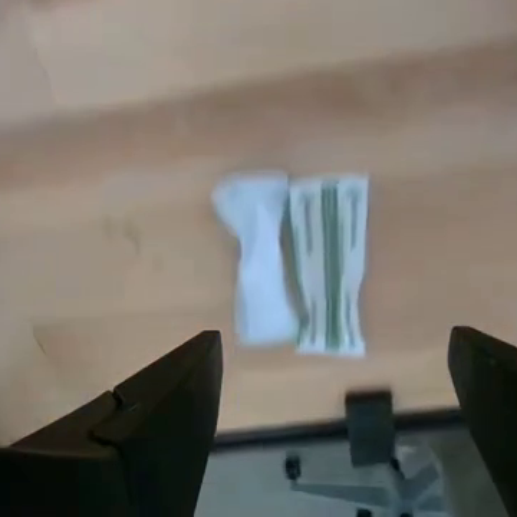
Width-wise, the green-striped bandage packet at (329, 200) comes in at 3.1 cm.
